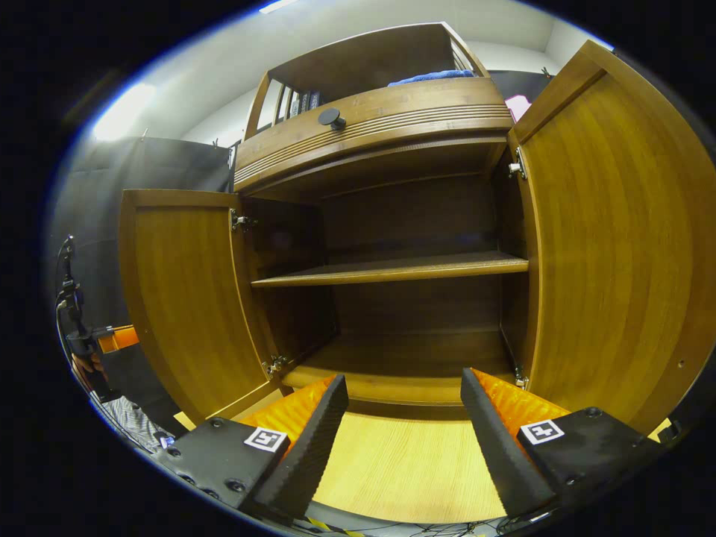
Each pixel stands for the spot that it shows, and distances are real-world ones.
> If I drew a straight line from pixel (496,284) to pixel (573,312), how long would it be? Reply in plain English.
The vector from pixel (496,284) to pixel (573,312) has a length of 0.480 m.
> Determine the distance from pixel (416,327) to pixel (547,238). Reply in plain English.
Measured in 3D, the distance from pixel (416,327) to pixel (547,238) is 0.578 m.
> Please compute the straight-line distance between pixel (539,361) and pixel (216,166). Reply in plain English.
Between pixel (539,361) and pixel (216,166), the distance is 1.604 m.
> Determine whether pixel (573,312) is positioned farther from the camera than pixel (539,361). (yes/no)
No
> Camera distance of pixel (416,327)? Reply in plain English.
From the viewpoint of this photo, pixel (416,327) is 0.727 m away.
